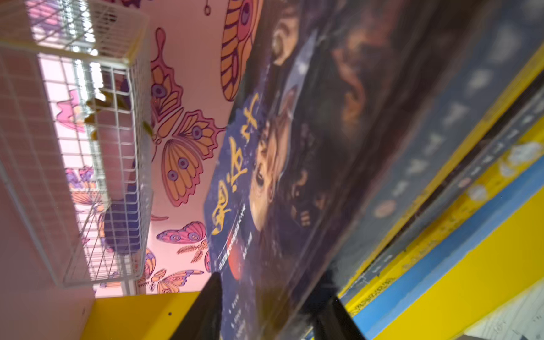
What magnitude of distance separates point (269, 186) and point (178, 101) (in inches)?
11.12

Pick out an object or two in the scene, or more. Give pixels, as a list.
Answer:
- dark portrait book [295, 174]

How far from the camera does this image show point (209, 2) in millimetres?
254

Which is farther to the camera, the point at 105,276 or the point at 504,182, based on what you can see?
the point at 105,276

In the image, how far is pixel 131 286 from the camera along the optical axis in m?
0.568

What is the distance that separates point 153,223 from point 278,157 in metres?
0.488

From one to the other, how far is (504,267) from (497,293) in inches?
0.86

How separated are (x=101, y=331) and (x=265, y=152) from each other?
440mm

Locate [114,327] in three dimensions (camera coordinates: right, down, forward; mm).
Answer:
(-264, 246, 354)

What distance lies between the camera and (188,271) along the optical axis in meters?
0.640

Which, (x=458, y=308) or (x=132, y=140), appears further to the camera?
(x=458, y=308)

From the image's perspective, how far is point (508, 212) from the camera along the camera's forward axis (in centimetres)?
9.1

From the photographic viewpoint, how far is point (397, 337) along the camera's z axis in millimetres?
262

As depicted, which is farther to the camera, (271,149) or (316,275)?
(271,149)

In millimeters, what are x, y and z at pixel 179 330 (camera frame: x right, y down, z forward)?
(-28, 45, 65)

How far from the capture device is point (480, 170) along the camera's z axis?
0.081m

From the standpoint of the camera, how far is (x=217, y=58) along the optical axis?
0.296 meters

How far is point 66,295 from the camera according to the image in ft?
0.913
